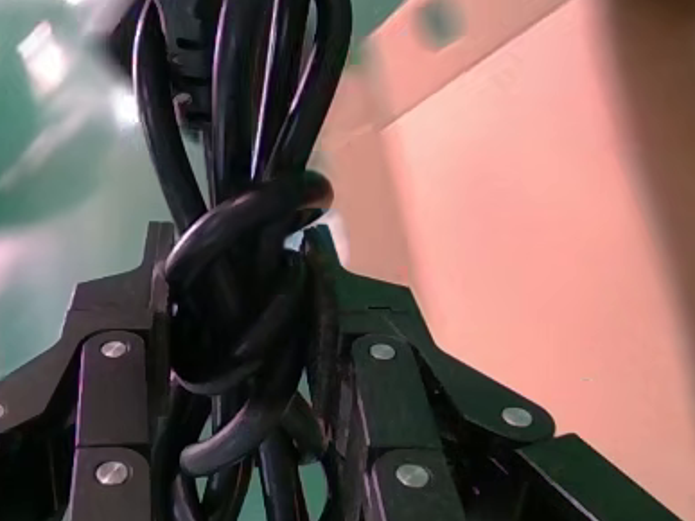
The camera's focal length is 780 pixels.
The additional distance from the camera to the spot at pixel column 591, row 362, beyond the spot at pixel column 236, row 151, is 24.1 centimeters.
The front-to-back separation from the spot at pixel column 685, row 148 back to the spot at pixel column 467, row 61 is 7.5 centimeters.
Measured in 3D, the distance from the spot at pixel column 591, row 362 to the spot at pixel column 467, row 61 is 15.5 centimeters.
